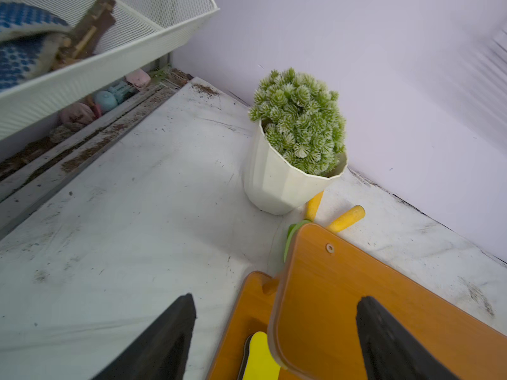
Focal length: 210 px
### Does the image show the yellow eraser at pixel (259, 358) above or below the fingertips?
below

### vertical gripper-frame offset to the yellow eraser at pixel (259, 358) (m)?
0.151 down

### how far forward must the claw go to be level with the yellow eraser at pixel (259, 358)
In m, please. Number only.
0.056

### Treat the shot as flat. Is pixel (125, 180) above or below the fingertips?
above

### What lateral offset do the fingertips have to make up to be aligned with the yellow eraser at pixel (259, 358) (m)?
0.019 to the left

